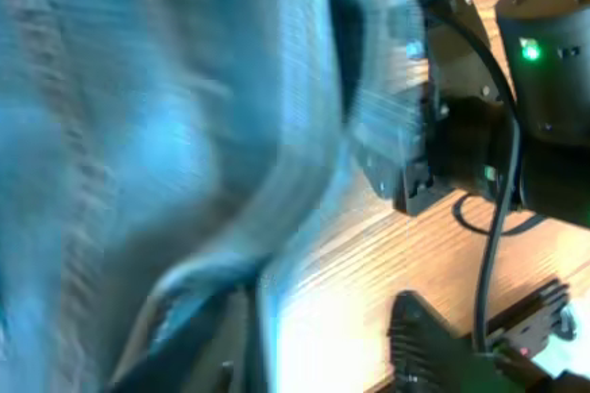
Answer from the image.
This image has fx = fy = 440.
<question>What depth does the camera see the denim at? (Unit: centimetres) No need to be exact. Digits only.</question>
<answer>27</answer>
<question>Sideways move to line up with the denim, please. (Unit: centimetres) No need to be exact. Digits only. Positive means right.</question>
<answer>-11</answer>
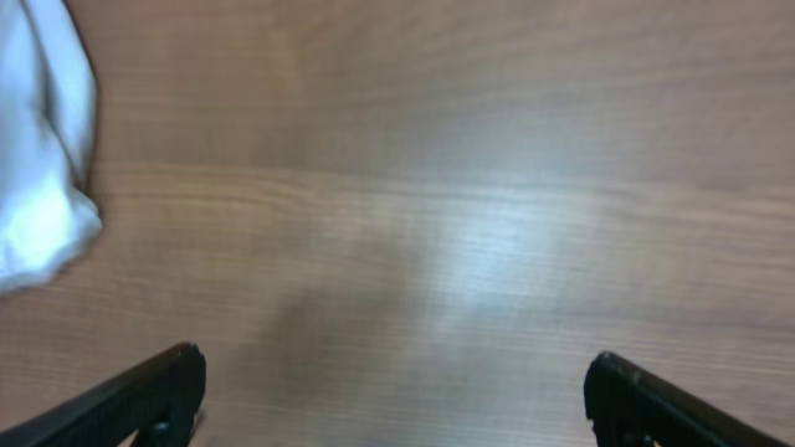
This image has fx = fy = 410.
<question>What depth does the camera see the white garment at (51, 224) at? (Unit: centimetres) No need to be exact. Digits only.</question>
<answer>23</answer>
<question>Sideways move to line up with the white garment, please. (Unit: centimetres) No need to be exact. Digits only. Use signs: + is right.</question>
<answer>-20</answer>
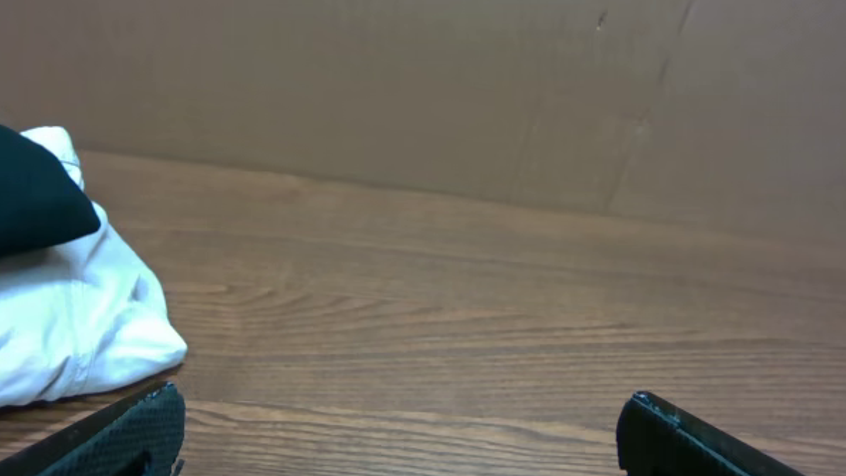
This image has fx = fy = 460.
<question>What depth does the camera see the white garment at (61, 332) at? (Unit: centimetres) No need to be exact. Digits only.</question>
<answer>25</answer>
<question>Sideways move to line up with the white garment, please. (Unit: centimetres) No need to be exact. Digits only. Use signs: + is right.</question>
<answer>-19</answer>
